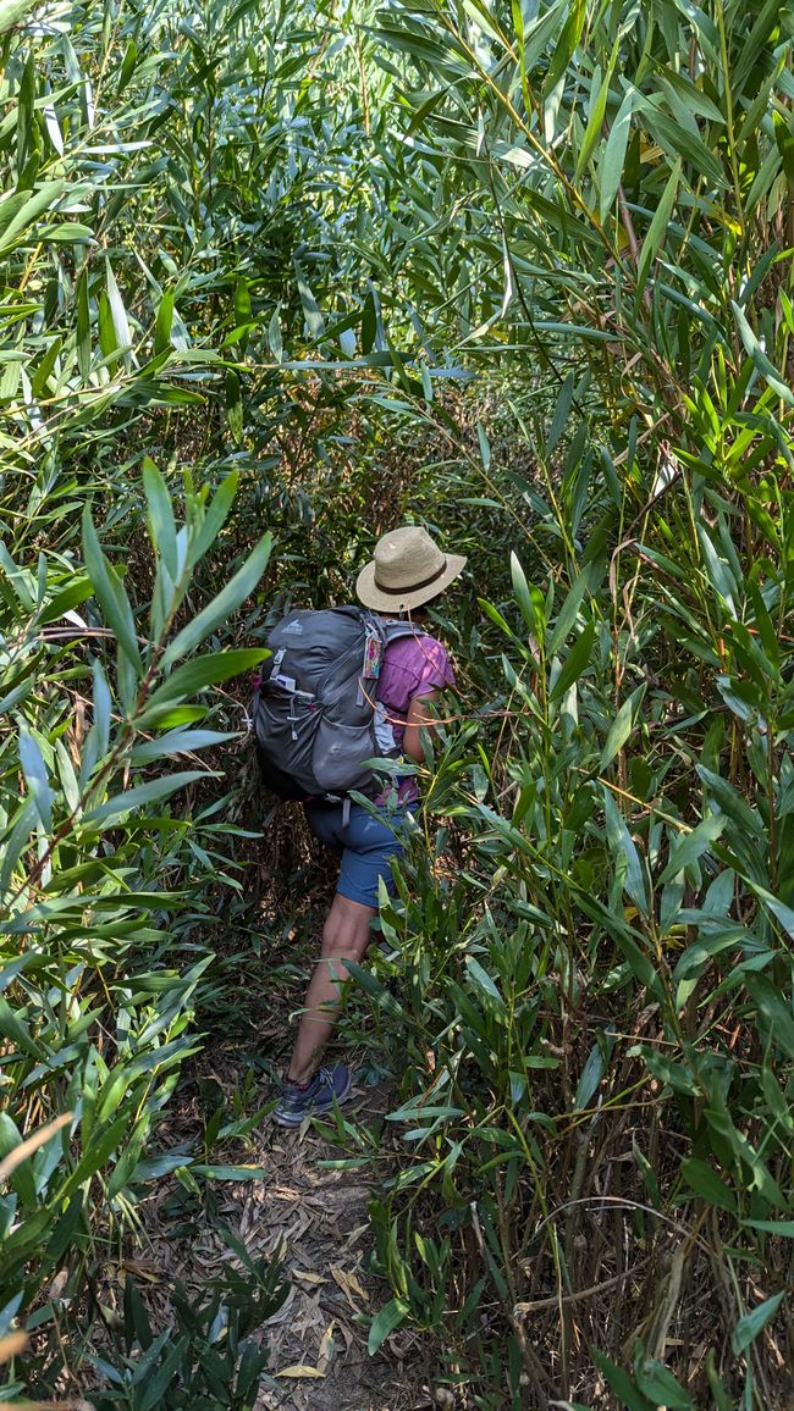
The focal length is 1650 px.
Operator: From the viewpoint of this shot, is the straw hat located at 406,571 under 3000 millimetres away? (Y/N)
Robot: N
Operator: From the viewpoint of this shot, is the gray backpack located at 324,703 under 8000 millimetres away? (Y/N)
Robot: Y
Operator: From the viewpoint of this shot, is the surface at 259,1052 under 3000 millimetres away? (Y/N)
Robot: N
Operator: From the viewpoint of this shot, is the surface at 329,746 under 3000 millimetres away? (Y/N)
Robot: N
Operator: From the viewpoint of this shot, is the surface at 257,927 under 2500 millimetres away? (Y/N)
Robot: N
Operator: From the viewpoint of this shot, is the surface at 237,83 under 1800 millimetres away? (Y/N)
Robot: N
